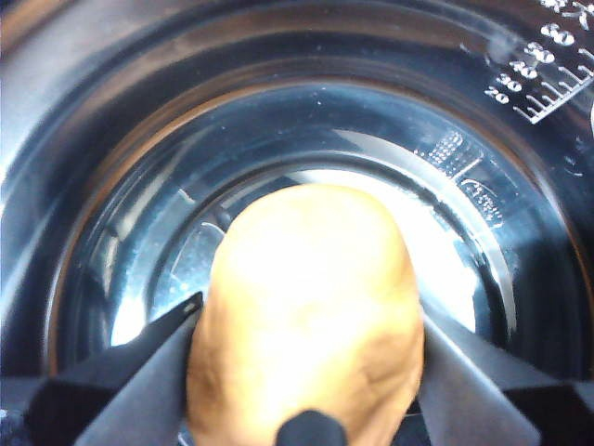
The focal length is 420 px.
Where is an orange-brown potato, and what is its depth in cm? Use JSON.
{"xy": [310, 324], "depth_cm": 9.4}
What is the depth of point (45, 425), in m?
0.06
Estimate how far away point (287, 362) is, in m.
0.09
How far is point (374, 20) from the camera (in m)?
0.12
